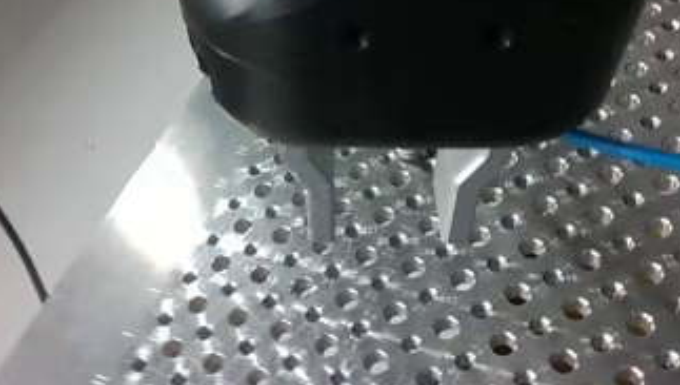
Input: Along the viewing direction, how far away is the spot at [327, 316] (mm)? A rough figure will do. Reply in plain English.
Output: 244 mm.
Input: Check whether the distance from the camera to the spot at [554, 261] is below 400 mm. Answer yes or no.
Output: Yes
Input: What's the distance to the spot at [653, 108] from the camera position (mm)? A rough figure will do. Reply in plain English.
Output: Close to 262 mm.
Input: For this image, determine the depth of the spot at [409, 215]. Use mm. A rough figure will do. Reply in plain English.
Output: Its depth is about 261 mm.
Input: Next: the spot at [201, 285] or the spot at [413, 339], which is closer to the camera? Reply in plain English.
Output: The spot at [413, 339] is closer to the camera.
Input: What depth would a depth sensor at the camera report for the spot at [68, 339] (mm)? A rough figure will do. Reply in plain English.
Output: Somewhere near 267 mm.
